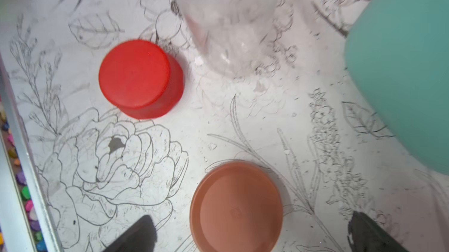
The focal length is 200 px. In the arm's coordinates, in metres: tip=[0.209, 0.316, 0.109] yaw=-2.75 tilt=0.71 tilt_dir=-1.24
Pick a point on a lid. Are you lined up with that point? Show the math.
Lid: at (236, 208)
Spot straight below the gripper: (248, 198)
Gap right in the picture ≈ -0.011 m
Gap up in the picture ≈ -0.007 m
Picture right, in the arm's axes = (cos(yaw), sin(yaw)) = (cos(-2.75), sin(-2.75)) = (-0.924, -0.382)
Picture up, in the arm's axes = (-sin(yaw), cos(yaw)) = (0.382, -0.924)
Move = gap right × picture right + gap up × picture up = -0.011 × (-0.924, -0.382) + (-0.007) × (0.382, -0.924) = (0.007, 0.011) m
Target = tip + move = (0.209, 0.316) + (0.007, 0.011) = (0.216, 0.327) m
Length of the move = √(0.007² + 0.011²) = 0.013 m
Lined up (within 0.02 m)? 0.013 < 0.02, so yes
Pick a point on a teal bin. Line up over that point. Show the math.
Teal bin: at (445, 47)
Spot straight below the gripper: (248, 198)
Gap right in the picture ≈ 0.116 m
Gap up in the picture ≈ 0.093 m
Picture right, in the arm's axes = (cos(yaw), sin(yaw)) = (cos(-2.75), sin(-2.75)) = (-0.924, -0.382)
Picture up, in the arm's axes = (-sin(yaw), cos(yaw)) = (0.382, -0.924)
Move = gap right × picture right + gap up × picture up = 0.116 × (-0.924, -0.382) + 0.093 × (0.382, -0.924) = (-0.072, -0.130) m
Target = tip + move = (0.209, 0.316) + (-0.072, -0.130) = (0.137, 0.186) m
Length of the move = √((-0.072)² + (-0.130)²) = 0.149 m
Already lined up (within 0.02 m)? 0.149 ≥ 0.02, so no
